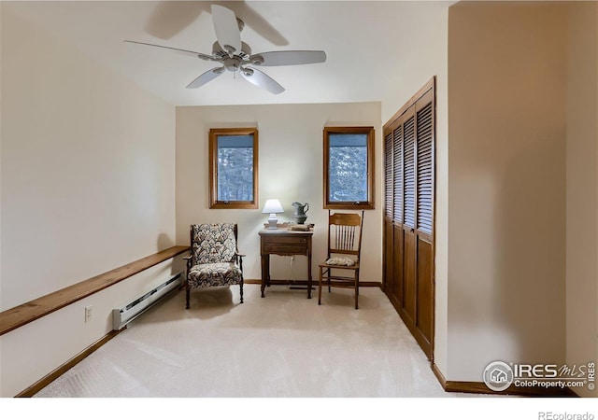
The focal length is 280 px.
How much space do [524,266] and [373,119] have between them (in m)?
2.71

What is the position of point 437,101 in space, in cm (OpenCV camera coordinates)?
(100, -78, 203)

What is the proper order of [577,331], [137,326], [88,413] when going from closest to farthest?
1. [88,413]
2. [577,331]
3. [137,326]

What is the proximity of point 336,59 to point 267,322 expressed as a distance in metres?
2.65

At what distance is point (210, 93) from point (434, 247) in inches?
123

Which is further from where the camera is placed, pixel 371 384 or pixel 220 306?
pixel 220 306

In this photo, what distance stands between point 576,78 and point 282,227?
308cm

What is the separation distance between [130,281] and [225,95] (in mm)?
2452

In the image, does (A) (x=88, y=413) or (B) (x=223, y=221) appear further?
(B) (x=223, y=221)

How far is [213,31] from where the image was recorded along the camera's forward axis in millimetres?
2209

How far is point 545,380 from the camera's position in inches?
72.6

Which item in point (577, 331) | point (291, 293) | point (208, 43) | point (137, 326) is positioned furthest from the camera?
point (291, 293)

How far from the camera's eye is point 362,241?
400cm

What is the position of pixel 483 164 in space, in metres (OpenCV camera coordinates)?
(1.21, -0.30, 1.85)

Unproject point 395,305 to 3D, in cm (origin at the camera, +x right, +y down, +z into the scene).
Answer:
(108, 107, 317)

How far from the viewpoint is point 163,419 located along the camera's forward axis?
1454mm

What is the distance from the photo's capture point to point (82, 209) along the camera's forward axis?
97.1 inches

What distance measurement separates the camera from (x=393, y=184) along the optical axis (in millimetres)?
3248

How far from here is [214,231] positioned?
372cm

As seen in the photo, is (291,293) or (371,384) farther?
(291,293)

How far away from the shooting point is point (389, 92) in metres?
3.45

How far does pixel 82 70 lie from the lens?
8.11 ft

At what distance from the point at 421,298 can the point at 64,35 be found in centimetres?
355
